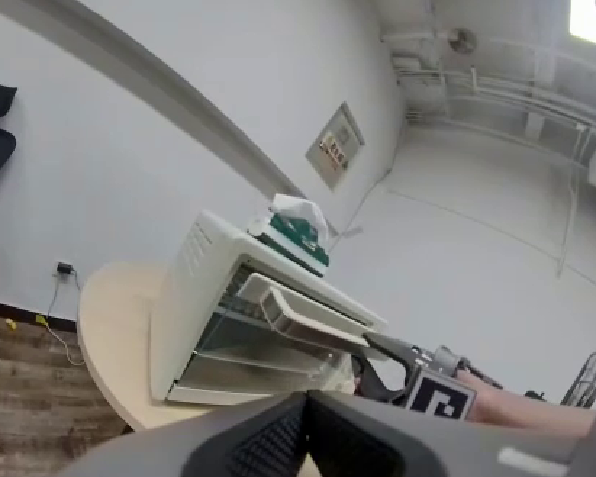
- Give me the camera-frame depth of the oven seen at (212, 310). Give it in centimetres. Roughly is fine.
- 24 cm
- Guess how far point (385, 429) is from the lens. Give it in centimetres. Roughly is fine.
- 5 cm
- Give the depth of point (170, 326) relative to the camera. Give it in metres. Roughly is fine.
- 0.26 m
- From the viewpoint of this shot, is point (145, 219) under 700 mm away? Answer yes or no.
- No
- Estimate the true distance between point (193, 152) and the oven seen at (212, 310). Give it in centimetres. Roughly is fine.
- 113 cm
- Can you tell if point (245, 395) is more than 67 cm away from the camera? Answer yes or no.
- No
